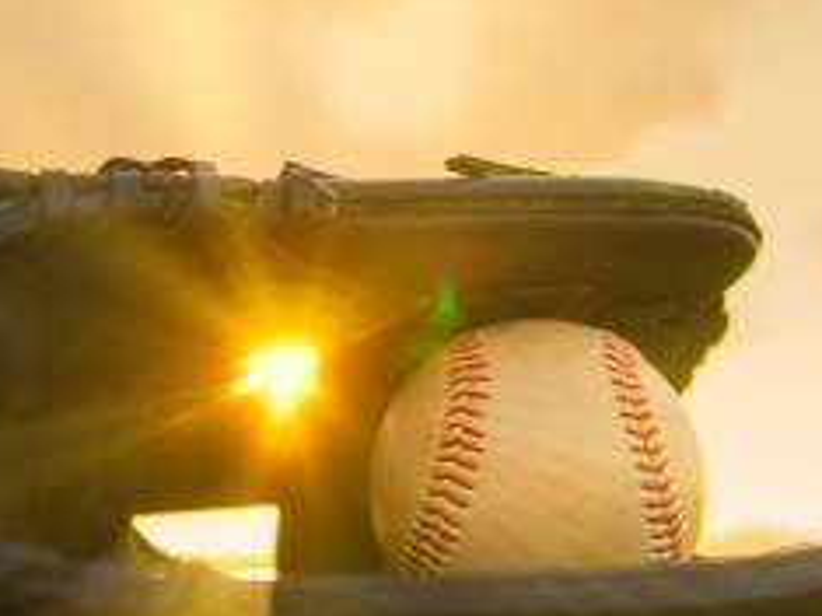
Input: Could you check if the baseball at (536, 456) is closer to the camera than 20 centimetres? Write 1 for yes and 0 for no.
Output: 0
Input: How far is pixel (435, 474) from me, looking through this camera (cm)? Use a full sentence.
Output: Pixel (435, 474) has a depth from the camera of 33.5 centimetres.
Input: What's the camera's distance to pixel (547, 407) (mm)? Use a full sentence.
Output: Pixel (547, 407) lies at roughly 332 millimetres from the camera.
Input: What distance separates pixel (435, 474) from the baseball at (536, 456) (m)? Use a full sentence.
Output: The distance separating pixel (435, 474) and the baseball at (536, 456) is roughly 0.024 metres.
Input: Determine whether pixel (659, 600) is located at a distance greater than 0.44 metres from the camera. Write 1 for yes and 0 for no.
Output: 0
